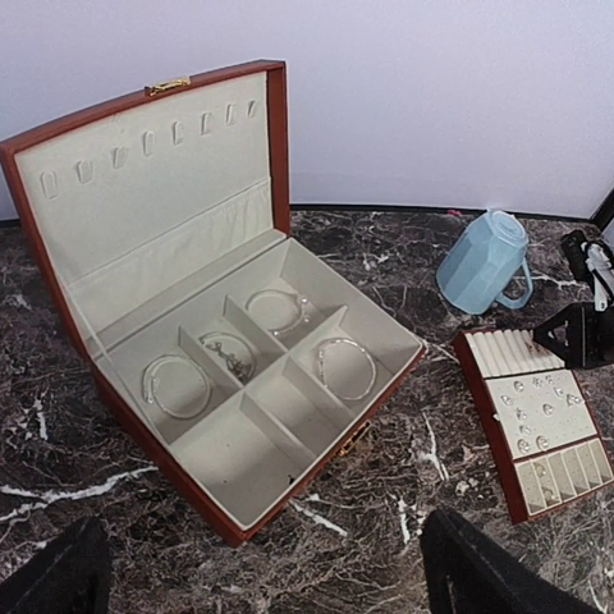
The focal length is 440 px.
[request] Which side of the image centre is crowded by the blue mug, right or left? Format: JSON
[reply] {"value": "right"}
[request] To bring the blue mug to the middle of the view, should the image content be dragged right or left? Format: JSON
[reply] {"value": "left"}
